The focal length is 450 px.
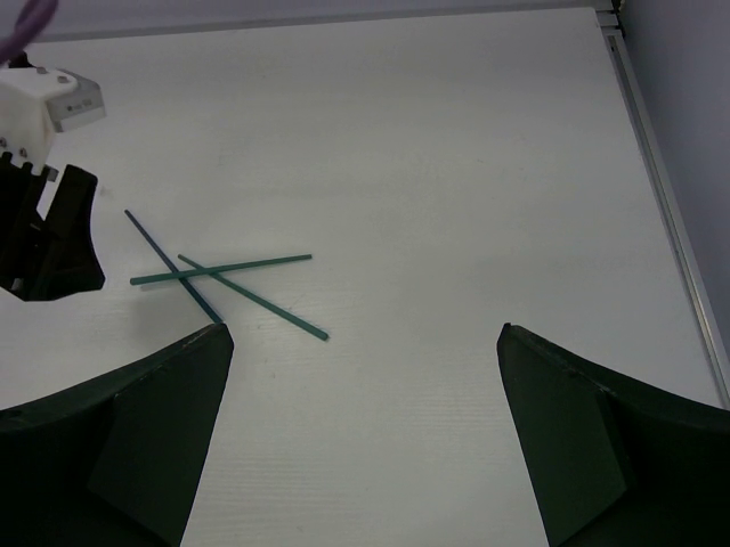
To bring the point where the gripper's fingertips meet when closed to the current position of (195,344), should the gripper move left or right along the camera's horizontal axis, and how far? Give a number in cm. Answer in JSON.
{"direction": "left", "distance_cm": 4.5}

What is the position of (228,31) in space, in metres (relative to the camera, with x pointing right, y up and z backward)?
(-0.182, 0.330, -0.612)

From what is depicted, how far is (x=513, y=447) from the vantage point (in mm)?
388

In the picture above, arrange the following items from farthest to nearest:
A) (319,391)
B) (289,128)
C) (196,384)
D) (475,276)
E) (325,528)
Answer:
(289,128)
(475,276)
(319,391)
(325,528)
(196,384)

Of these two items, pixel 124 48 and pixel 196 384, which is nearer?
pixel 196 384

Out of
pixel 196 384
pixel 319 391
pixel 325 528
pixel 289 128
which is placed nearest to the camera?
pixel 196 384

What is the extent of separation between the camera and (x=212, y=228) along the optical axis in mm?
491

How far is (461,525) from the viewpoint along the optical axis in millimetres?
367

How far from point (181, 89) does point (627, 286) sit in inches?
22.41

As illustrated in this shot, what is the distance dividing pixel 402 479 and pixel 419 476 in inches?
0.58

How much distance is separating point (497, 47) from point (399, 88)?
0.142 meters

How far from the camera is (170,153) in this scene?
535 mm

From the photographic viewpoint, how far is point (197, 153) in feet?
1.747

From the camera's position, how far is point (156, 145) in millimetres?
541

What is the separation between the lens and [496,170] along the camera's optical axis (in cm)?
49.7

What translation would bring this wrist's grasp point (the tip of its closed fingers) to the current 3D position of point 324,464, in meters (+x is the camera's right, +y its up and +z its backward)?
(-0.032, -0.148, -0.242)

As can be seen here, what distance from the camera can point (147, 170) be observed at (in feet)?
1.729

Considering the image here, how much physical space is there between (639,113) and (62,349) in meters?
0.692

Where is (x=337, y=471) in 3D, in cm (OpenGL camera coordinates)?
(-2.1, -17.3, -38.9)

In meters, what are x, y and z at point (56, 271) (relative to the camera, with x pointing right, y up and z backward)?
(-0.224, 0.000, -0.327)

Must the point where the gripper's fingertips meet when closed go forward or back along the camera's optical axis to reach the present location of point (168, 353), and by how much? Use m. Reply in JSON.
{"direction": "back", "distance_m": 0.036}

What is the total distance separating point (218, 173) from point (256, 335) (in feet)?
0.663

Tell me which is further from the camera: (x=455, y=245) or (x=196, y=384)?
(x=455, y=245)

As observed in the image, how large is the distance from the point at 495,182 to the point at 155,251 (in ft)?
1.233

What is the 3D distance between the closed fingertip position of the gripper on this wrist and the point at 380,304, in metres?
0.297

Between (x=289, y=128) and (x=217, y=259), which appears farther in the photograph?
(x=289, y=128)

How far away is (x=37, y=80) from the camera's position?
282mm
